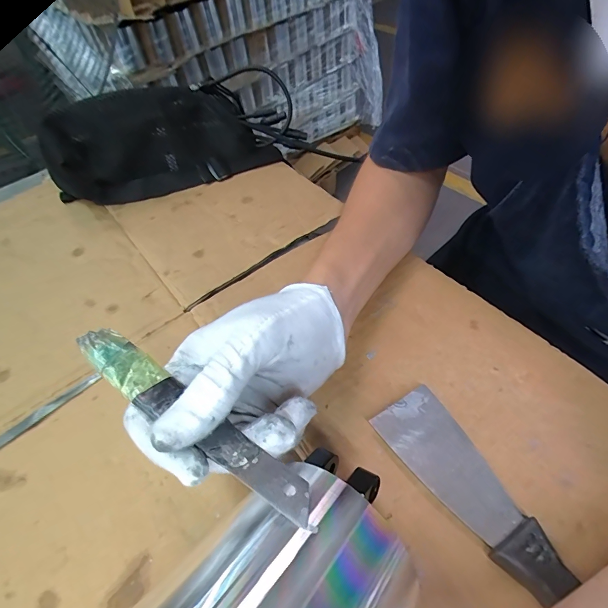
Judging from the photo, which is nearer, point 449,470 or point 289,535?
point 289,535

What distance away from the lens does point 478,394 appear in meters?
0.257

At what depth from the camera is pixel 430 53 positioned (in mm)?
260

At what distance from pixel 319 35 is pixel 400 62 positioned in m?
1.609

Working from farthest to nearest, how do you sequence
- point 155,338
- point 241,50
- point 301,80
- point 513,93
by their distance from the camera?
point 301,80 > point 241,50 > point 155,338 > point 513,93

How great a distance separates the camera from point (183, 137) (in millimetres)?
428

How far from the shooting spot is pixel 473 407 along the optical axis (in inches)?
9.90

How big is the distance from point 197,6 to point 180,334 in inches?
55.08

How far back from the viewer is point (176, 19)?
122.2 centimetres

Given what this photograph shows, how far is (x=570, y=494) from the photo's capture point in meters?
0.216

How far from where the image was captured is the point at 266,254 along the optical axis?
0.356 meters

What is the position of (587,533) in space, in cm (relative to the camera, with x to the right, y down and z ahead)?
(15.9, 12.9, 20.4)

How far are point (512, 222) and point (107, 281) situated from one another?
0.367 m

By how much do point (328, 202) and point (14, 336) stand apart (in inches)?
12.89

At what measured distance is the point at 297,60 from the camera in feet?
5.231

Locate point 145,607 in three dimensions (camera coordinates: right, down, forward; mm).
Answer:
(-59, 112, 134)

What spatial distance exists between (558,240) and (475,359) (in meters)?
0.102

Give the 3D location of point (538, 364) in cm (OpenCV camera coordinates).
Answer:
(17.7, 4.6, 27.4)

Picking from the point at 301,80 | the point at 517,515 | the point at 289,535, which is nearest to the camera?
the point at 289,535

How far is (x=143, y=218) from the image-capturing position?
1.340 feet

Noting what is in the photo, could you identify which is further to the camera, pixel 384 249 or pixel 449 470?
pixel 384 249

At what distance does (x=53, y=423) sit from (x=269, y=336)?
203mm

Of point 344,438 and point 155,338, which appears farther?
point 155,338
